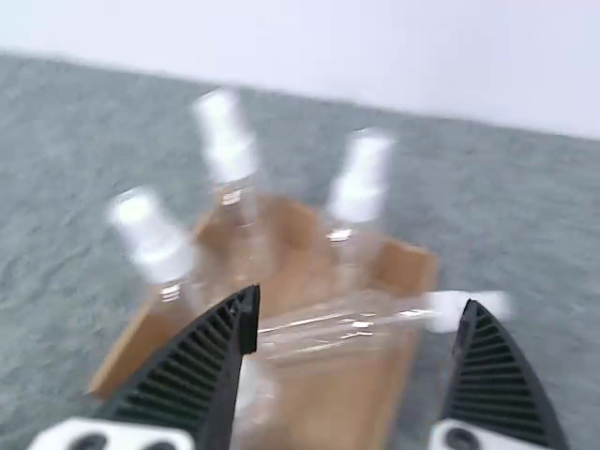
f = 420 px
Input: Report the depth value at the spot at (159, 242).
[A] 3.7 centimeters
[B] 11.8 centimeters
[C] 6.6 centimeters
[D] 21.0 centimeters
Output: D
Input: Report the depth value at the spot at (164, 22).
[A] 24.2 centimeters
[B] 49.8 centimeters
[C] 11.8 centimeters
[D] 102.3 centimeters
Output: B
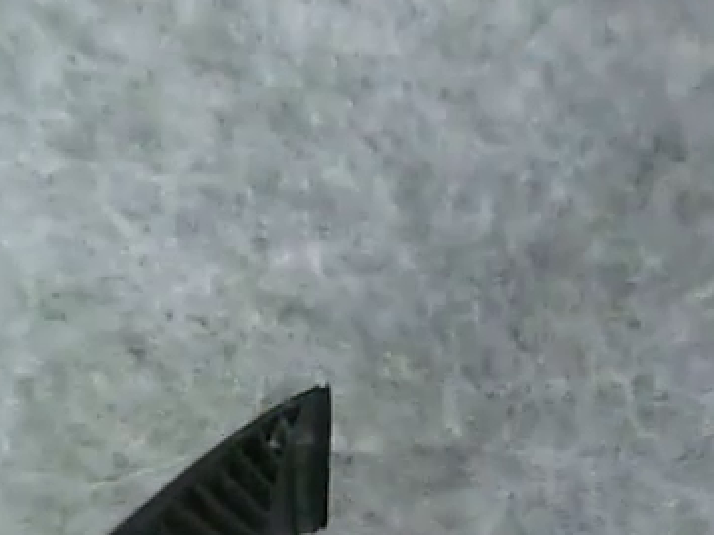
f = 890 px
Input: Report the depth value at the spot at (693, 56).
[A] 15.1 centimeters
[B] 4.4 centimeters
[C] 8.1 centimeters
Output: A
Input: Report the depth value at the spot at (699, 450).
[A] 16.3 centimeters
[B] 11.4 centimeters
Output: A
